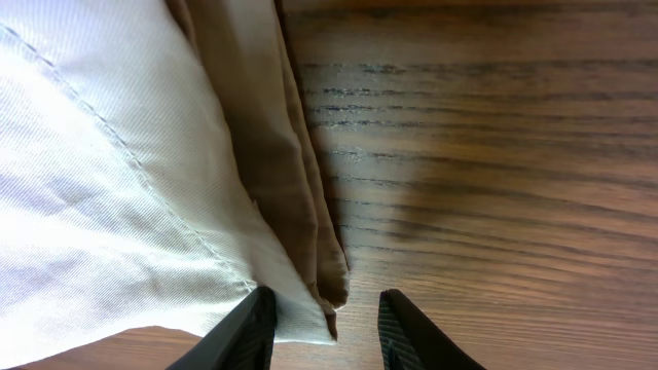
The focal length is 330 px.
The distance between the camera and the spot at 64,219 comes out to 0.09 m.
From the look of it, the spot at 46,309 is 0.14 m from the camera.
With the spot at 416,185 set to zero depth, the spot at 247,292 sits at 0.03 m.
The z-distance from the camera to the spot at 477,214 is 0.09 m.
